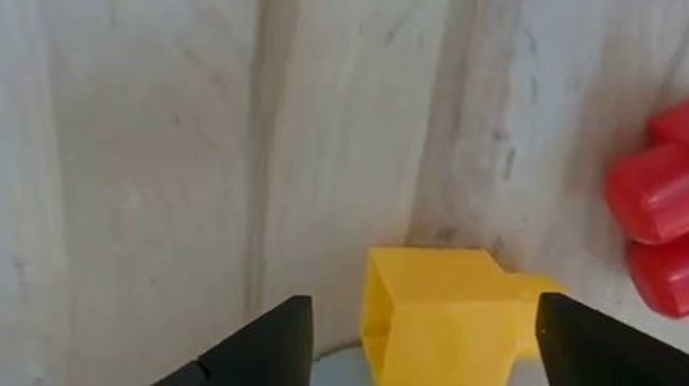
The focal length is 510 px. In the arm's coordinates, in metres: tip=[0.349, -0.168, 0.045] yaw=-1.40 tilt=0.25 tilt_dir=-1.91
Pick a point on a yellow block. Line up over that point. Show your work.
Yellow block: at (441, 324)
Where the gripper would land: (374, 216)
Error right in the image ≈ 0.010 m
Error up in the image ≈ -0.017 m
Image right, in the arm's axes = (cos(yaw), sin(yaw)) = (cos(-1.40), sin(-1.40)) = (0.170, -0.985)
Image up, in the arm's axes = (-sin(yaw), cos(yaw)) = (0.985, 0.170)
Move = error right × image right + error up × image up = 0.010 × (0.170, -0.985) + (-0.017) × (0.985, 0.170) = (-0.015, -0.013) m
New position = tip + move = (0.349, -0.168) + (-0.015, -0.013) = (0.334, -0.181) m
Length of the move = √((-0.015)² + (-0.013)²) = 0.01985 m
Lined up before moving (within 0.02 m)? 0.01985 < 0.02, so yes
